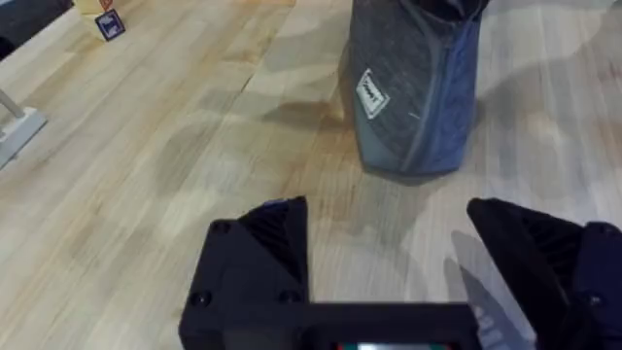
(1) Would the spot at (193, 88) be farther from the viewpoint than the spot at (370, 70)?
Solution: Yep
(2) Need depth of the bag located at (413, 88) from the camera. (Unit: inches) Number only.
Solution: 8.9
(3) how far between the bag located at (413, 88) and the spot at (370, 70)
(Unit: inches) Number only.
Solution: 1.6
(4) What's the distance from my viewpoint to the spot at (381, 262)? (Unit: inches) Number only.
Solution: 9.1
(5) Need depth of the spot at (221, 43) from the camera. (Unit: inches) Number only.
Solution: 16.0
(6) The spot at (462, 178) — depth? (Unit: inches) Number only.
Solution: 10.5
